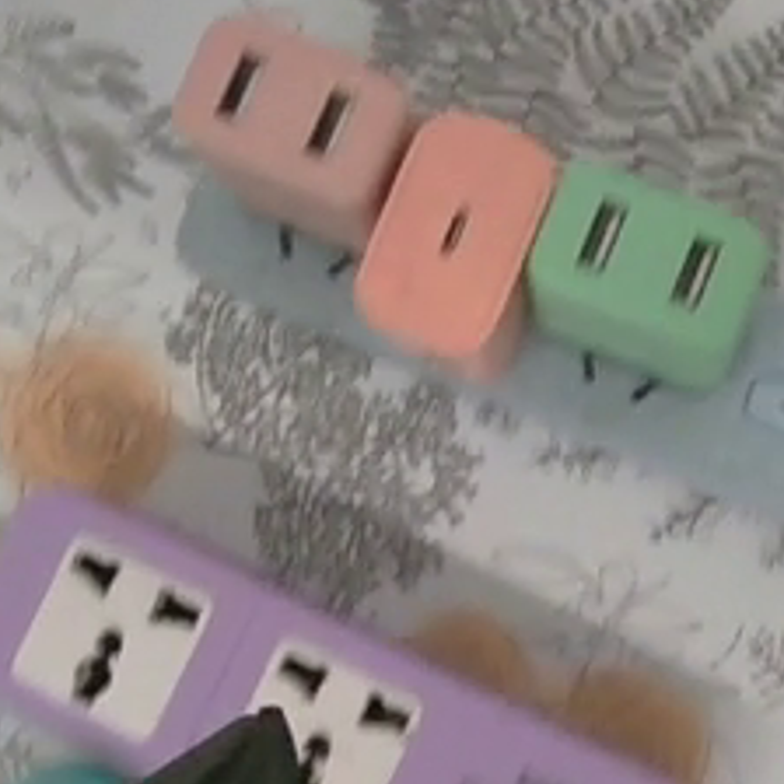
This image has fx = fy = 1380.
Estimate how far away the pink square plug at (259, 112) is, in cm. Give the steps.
Real size ≈ 4.1 cm
Endpoints: (187, 79), (391, 172)
Size in the image = √((391 − 187)² + (172 − 79)²) = 224 px
Depth = focal length × real size ÷ size in the image = 1380 × 4.1 ÷ 224 = 25.3 cm
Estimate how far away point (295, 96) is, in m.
0.249
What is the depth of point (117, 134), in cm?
32.4
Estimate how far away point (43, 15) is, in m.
0.324
